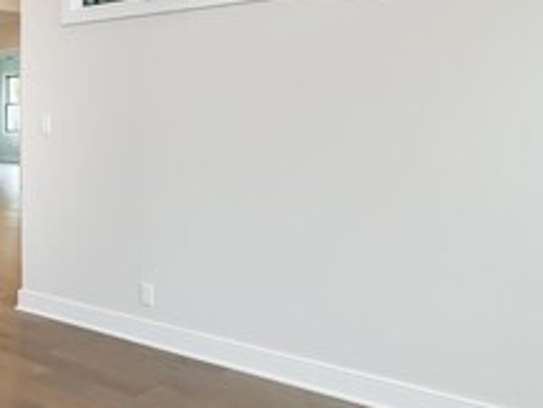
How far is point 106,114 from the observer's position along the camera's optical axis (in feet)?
13.3

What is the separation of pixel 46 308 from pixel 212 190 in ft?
4.75

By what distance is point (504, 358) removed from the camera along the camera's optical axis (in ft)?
10.5

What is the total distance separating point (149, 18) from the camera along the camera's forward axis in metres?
3.85

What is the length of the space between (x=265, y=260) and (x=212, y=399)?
696mm

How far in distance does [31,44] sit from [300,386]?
249 cm

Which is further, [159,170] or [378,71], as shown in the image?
[159,170]

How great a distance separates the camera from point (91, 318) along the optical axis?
4217 millimetres

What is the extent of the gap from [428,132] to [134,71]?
1.58 meters

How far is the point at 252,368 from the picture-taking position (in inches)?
147

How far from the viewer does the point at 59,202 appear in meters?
4.29

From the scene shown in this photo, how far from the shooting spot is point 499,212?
3.13 meters

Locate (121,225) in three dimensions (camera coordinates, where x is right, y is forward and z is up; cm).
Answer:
(-85, 408, -12)

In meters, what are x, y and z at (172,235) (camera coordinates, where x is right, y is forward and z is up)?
(-0.54, 3.92, -0.17)

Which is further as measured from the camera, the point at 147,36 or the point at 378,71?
the point at 147,36

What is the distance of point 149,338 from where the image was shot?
13.2ft

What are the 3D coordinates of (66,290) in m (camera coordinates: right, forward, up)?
(-1.24, 4.32, -0.53)

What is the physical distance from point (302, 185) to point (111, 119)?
3.98 ft

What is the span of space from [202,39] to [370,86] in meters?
0.90

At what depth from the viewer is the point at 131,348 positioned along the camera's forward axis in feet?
13.0
